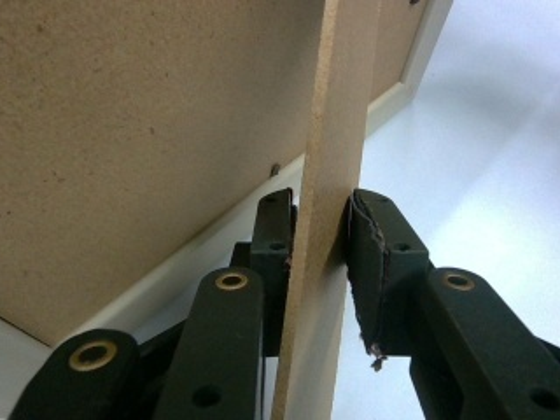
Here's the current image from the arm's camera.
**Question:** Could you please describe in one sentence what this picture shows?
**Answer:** A black gripper is holding a thin brown board that stands out from a larger brown panel with a pale rim, against a white surface.

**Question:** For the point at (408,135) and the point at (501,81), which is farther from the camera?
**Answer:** point at (501,81)

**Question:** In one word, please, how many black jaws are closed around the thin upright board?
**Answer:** Two

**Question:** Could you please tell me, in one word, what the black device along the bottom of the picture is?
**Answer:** Gripper

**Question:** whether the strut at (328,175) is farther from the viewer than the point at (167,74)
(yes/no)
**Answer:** no

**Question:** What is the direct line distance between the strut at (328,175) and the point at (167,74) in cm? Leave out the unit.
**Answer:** 6.2

